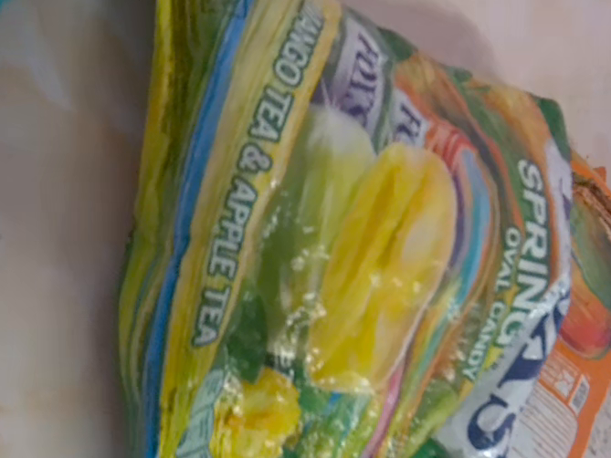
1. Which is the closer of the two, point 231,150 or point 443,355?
Point 231,150, by the look of it.
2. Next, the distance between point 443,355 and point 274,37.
Just about 0.083 m.
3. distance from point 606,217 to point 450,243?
Estimated: 0.119 m.
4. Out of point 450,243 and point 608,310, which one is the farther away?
Point 608,310 is further away.
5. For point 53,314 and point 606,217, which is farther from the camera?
Point 606,217 is farther.
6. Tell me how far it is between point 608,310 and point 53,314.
I'd say 0.206 m.
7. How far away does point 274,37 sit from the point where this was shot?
Somewhere near 0.125 m.
